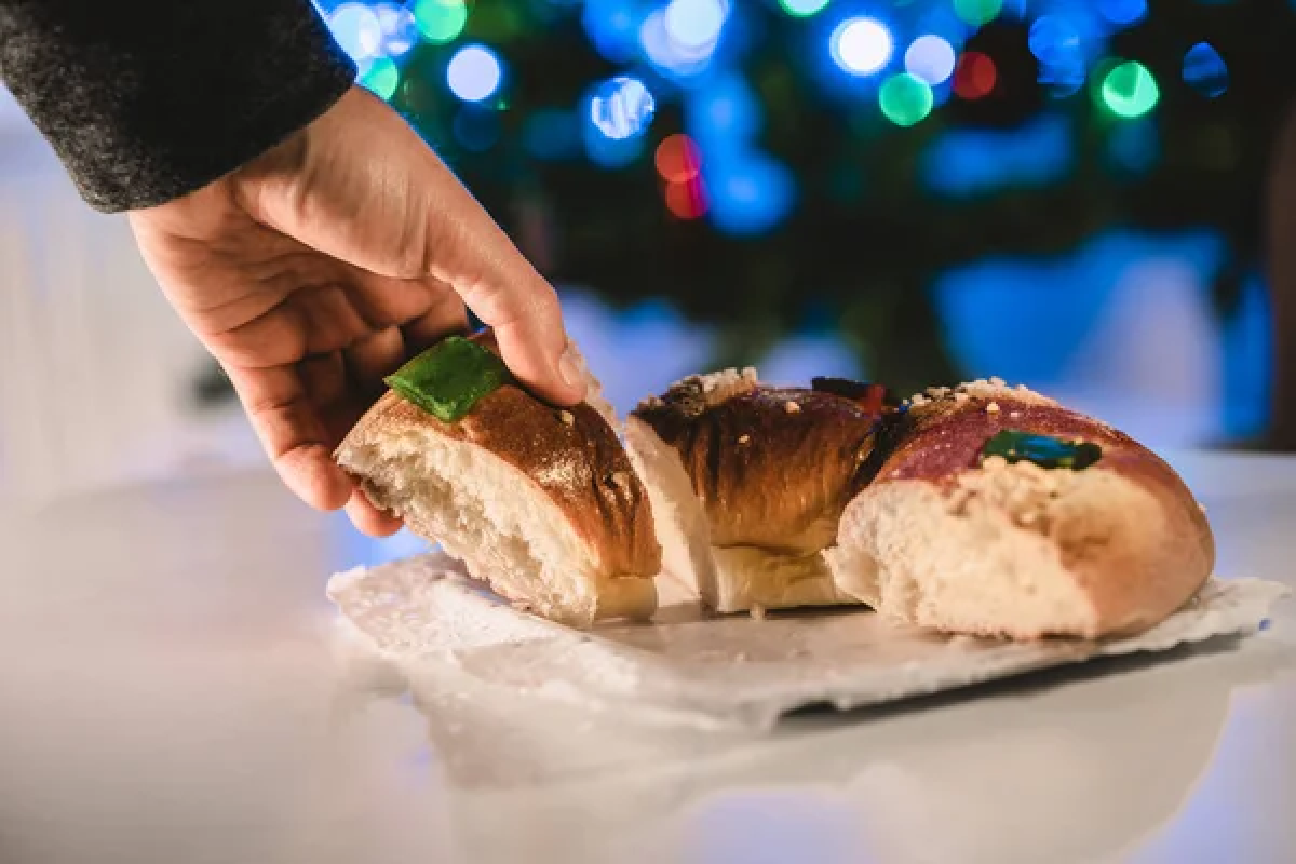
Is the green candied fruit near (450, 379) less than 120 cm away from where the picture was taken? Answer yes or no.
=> Yes
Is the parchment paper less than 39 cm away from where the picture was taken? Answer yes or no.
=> No
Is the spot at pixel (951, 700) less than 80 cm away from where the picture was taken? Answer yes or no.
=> Yes
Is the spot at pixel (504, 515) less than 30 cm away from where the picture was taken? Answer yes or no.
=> No
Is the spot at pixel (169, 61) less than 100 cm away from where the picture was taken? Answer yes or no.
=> Yes
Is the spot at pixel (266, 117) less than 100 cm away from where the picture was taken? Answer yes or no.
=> Yes
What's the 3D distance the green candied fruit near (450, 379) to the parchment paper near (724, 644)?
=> 13.2 cm
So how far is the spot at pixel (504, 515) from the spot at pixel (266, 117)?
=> 15.4 cm
